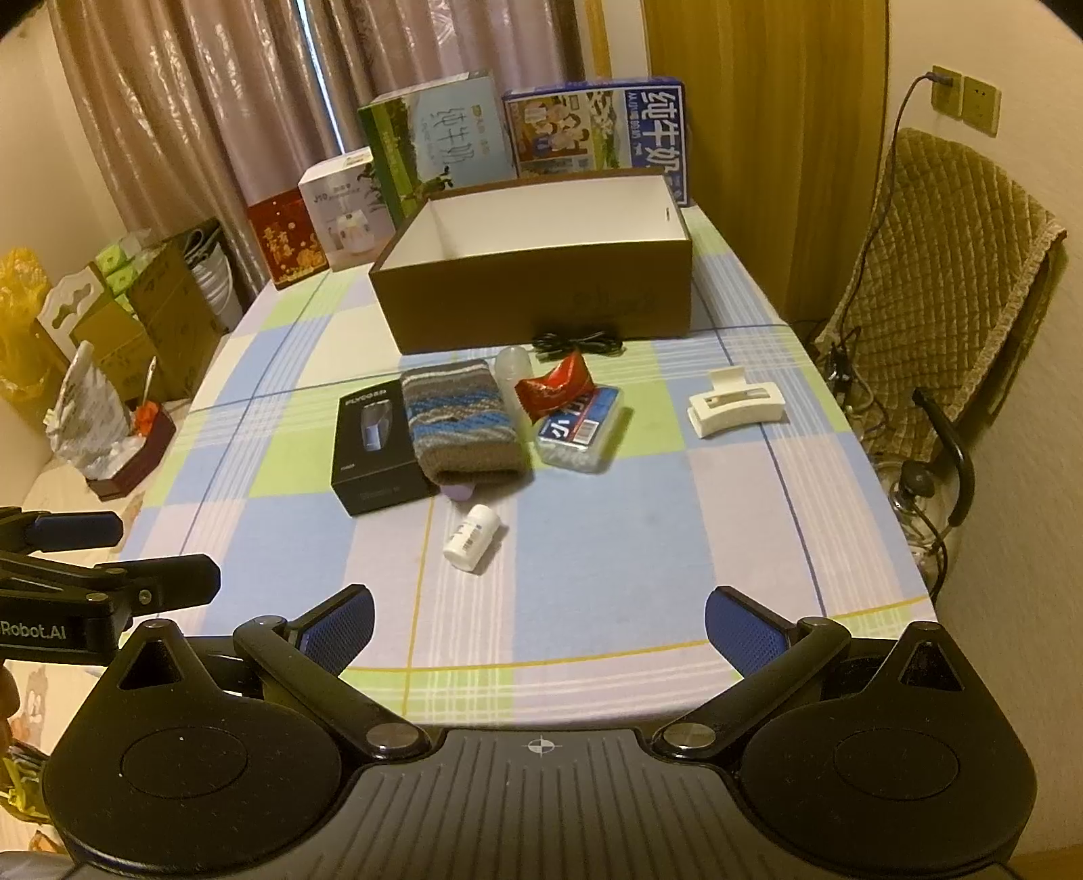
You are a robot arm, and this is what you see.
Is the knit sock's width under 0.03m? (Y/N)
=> N.
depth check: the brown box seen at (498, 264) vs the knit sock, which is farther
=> The brown box.
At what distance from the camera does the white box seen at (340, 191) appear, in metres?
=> 0.676m.
